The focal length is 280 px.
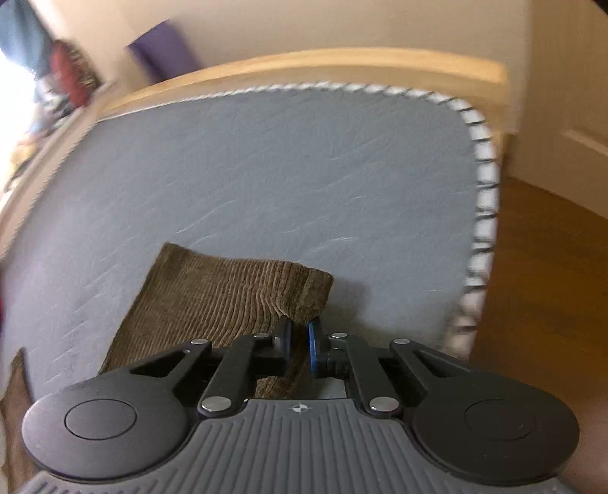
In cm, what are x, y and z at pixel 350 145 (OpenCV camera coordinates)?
(6.2, -13.1, 32.5)

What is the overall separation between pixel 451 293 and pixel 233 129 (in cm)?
40.5

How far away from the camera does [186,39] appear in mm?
877

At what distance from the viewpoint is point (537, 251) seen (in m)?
0.540

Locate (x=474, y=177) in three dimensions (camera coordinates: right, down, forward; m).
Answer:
(0.183, -0.080, 0.250)

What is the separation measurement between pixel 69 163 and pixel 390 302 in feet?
4.263

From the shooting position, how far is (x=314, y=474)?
0.038 meters

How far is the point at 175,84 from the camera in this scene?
615 millimetres

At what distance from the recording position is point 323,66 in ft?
1.287

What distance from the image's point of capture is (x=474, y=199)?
238mm

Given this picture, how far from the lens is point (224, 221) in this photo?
32.5 cm

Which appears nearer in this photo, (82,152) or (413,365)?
(413,365)

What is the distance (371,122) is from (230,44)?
0.916 m

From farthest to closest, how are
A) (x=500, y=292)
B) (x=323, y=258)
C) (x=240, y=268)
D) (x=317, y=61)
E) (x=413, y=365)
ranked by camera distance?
(x=500, y=292), (x=317, y=61), (x=323, y=258), (x=240, y=268), (x=413, y=365)

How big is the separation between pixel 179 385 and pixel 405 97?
1.390ft

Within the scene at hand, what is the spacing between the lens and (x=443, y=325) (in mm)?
193

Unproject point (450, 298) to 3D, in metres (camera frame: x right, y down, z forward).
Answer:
(0.121, 0.036, 0.202)

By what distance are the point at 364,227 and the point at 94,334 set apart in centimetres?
38.1

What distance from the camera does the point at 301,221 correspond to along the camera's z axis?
28.9 centimetres

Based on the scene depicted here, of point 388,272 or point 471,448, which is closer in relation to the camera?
point 471,448

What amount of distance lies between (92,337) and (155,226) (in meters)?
0.191

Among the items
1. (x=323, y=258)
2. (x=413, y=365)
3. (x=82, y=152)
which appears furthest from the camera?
(x=82, y=152)

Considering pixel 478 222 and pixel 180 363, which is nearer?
pixel 180 363
